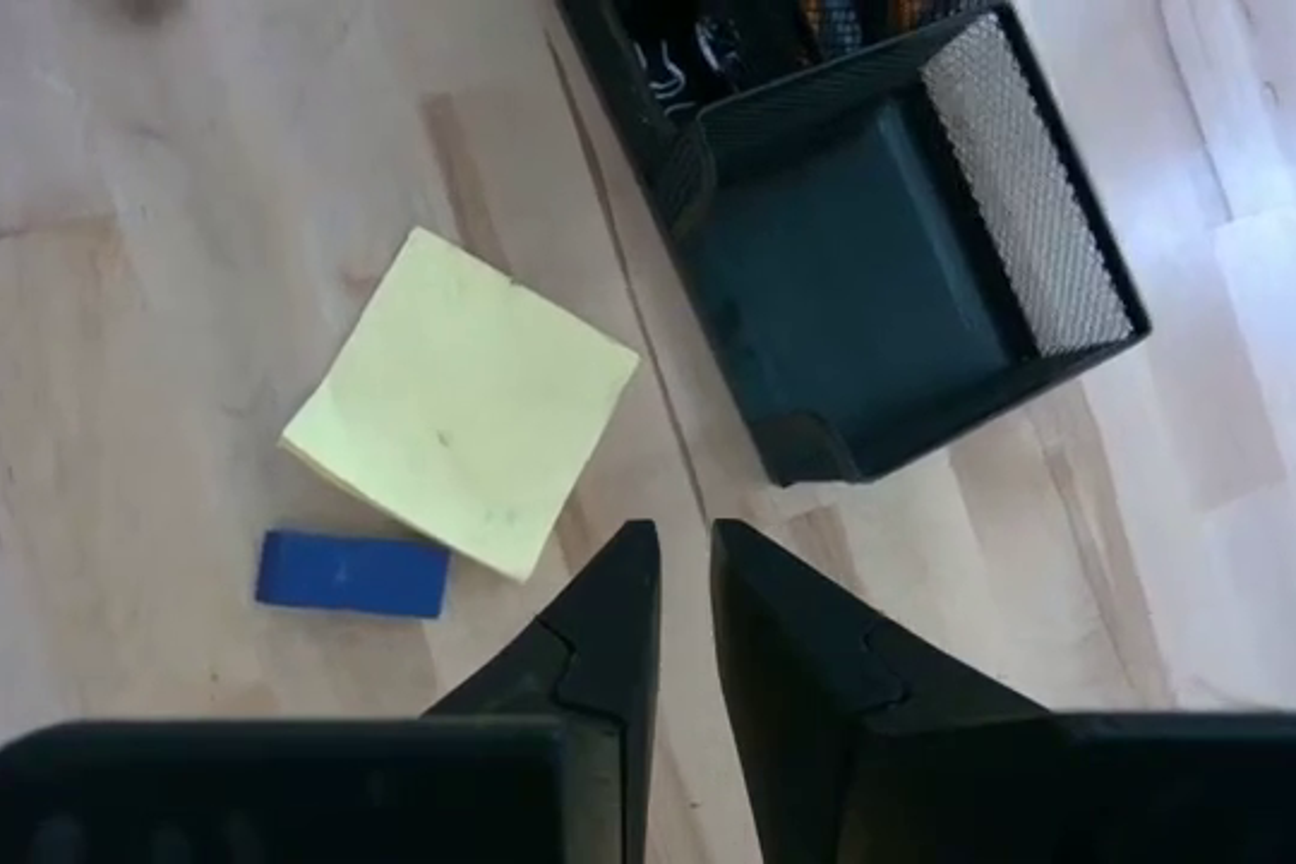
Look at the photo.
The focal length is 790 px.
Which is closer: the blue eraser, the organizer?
blue eraser

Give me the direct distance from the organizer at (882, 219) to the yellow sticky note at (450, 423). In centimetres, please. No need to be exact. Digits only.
15

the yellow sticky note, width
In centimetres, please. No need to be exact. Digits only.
8

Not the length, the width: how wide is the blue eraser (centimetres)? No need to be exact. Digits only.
2

